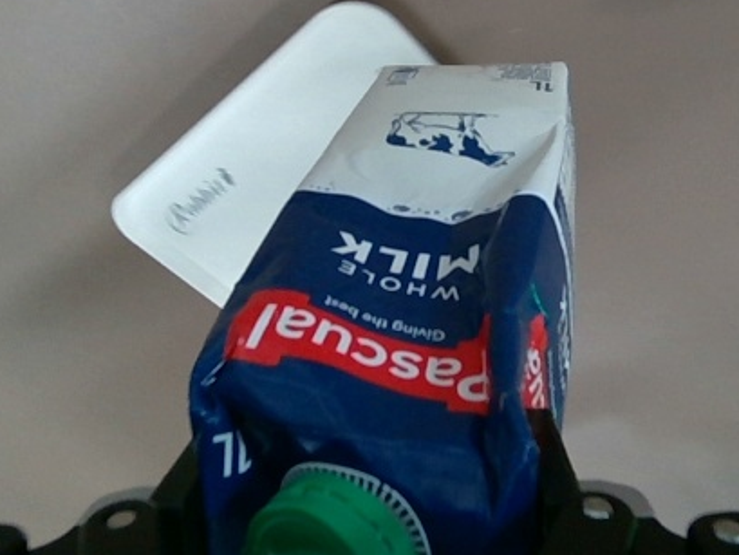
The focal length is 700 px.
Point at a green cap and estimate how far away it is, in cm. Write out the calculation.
Location: (335, 539)
Endpoints: (246, 538), (423, 538)
Size in pixels = 423 - 246 = 177 px
True size ≈ 2.9 cm
Depth = focal length * true size / size in pixels = 700 * 2.9 / 177 = 11.5 cm
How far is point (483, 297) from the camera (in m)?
0.141
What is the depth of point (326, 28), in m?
0.439
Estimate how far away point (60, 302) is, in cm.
65.8
